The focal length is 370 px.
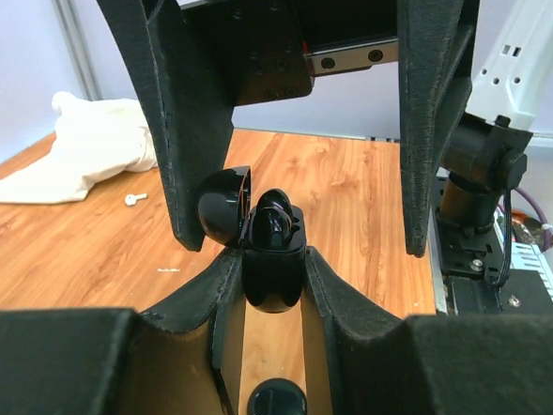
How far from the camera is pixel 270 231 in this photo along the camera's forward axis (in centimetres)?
11.4

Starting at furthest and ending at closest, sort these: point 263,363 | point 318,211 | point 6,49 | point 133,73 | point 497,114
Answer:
point 6,49 → point 318,211 → point 497,114 → point 263,363 → point 133,73

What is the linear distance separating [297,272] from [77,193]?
515 millimetres

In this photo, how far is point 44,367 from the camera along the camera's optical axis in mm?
31

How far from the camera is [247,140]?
68.6cm

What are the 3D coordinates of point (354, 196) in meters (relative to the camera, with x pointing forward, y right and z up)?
(0.533, 0.113, 0.016)

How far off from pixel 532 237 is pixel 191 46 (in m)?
0.481

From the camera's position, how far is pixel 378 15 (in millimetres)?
144

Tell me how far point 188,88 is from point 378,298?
0.321 m

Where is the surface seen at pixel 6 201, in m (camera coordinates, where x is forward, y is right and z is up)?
(0.535, -0.401, 0.009)

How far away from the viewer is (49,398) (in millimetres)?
29

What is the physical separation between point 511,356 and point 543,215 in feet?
1.795

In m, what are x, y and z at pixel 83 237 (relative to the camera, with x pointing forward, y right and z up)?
(0.475, -0.253, -0.039)

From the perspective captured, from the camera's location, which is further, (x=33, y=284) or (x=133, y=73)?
(x=33, y=284)

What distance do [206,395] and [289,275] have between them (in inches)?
2.10

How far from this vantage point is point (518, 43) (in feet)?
1.133

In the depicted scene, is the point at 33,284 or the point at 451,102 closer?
the point at 451,102

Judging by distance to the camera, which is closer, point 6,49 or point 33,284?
point 33,284

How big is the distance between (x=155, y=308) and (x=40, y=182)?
604 millimetres

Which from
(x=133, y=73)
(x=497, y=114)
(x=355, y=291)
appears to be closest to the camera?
(x=355, y=291)

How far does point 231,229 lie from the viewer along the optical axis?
0.114 m

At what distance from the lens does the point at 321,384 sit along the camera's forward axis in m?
0.071

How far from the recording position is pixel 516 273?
0.401 meters
